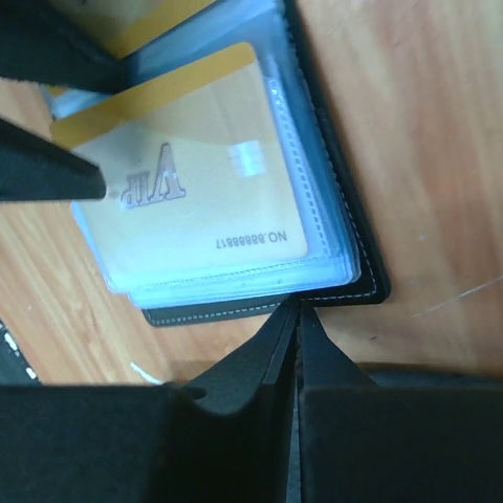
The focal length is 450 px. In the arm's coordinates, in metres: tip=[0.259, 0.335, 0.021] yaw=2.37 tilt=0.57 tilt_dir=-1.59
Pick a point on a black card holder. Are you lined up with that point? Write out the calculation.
Black card holder: at (366, 290)
Spot straight below the gripper: (300, 303)
Offset right in the image ~ 0.024 m
Offset up in the image ~ 0.013 m
Image right, in the arm's axes = (cos(yaw), sin(yaw)) = (cos(2.37), sin(2.37)) = (-0.717, 0.697)
Image up, in the arm's axes = (-sin(yaw), cos(yaw)) = (-0.697, -0.717)
Move = offset right * image right + offset up * image up = 0.024 * (-0.717, 0.697) + 0.013 * (-0.697, -0.717) = (-0.026, 0.007) m
Target = tip + move = (0.259, 0.335) + (-0.026, 0.007) = (0.233, 0.342) m
Distance to move = sqrt((-0.026)**2 + 0.007**2) = 0.027 m
Lined up (within 0.02 m)? 0.027 >= 0.02, so no
